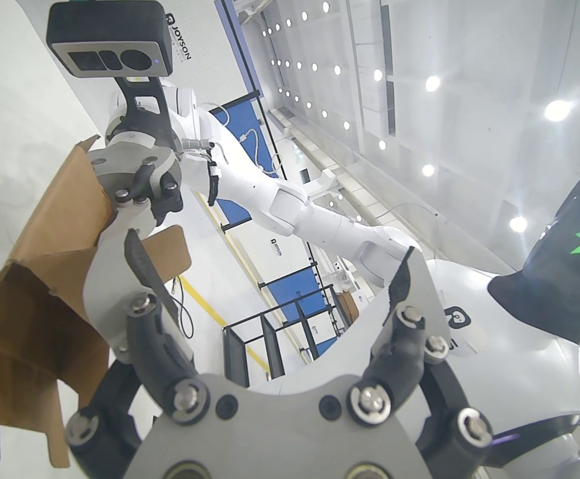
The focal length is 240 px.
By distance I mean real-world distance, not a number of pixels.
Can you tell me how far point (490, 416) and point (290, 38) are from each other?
7.976 metres

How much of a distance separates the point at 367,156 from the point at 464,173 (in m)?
2.294

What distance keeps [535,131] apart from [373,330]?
400.9cm

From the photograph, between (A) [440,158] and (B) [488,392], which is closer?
(B) [488,392]

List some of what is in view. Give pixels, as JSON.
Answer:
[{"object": "white column", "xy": [177, 37]}, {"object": "carton", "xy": [31, 289]}]

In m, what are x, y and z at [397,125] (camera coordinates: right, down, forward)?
(2.060, -2.183, 4.608)

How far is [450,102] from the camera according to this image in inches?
140.03

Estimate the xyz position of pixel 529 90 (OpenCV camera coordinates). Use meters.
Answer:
(2.825, -1.746, 2.665)

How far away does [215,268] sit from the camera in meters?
2.668

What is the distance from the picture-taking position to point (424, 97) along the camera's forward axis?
12.755 feet

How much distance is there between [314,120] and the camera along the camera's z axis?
6814 millimetres

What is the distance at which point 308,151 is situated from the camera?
6.449 m

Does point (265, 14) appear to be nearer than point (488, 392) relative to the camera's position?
No

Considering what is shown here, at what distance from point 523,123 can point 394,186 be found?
254.7 cm

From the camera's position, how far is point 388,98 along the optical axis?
4.548 m

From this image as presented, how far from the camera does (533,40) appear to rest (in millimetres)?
2388

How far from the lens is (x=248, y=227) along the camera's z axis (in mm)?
3596

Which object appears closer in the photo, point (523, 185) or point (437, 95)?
point (523, 185)
